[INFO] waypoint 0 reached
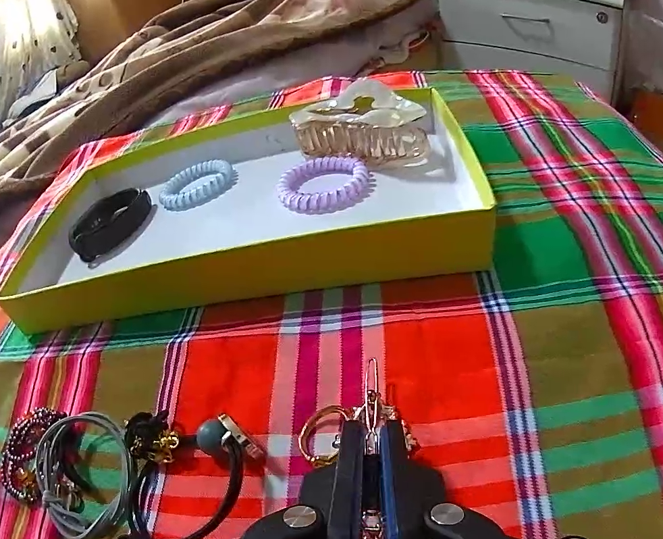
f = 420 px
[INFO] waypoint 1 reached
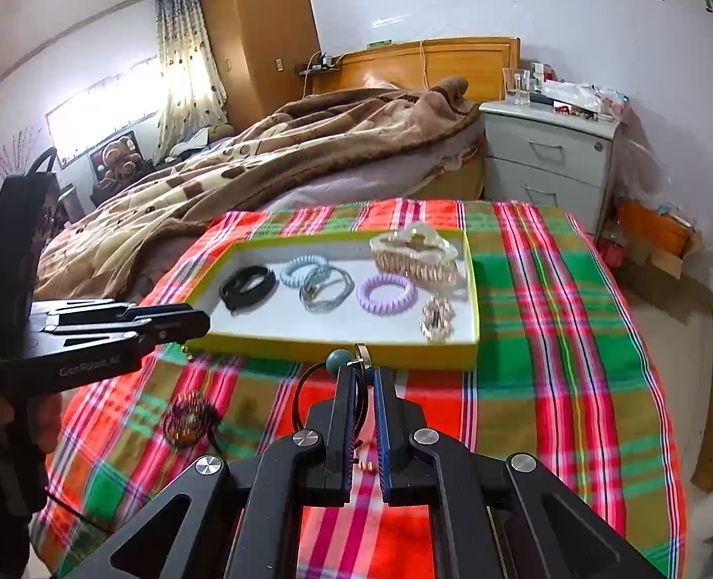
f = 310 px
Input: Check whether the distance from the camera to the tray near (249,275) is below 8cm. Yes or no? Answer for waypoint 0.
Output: No
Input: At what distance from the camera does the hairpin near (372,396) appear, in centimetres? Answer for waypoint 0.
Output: 14.0
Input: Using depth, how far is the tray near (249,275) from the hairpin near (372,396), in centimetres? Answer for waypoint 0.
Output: 7.4
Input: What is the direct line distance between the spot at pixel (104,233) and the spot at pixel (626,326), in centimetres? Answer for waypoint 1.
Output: 135.7
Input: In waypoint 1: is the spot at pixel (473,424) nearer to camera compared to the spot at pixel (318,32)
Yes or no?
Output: Yes
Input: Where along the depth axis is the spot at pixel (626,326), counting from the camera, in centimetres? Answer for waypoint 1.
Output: 20.3
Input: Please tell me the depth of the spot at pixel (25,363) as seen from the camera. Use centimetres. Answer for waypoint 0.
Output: 19.2
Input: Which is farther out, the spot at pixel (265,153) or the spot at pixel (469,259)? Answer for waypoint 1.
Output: spot at pixel (265,153)
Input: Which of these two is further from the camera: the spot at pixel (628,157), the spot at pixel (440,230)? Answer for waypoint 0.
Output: spot at pixel (628,157)
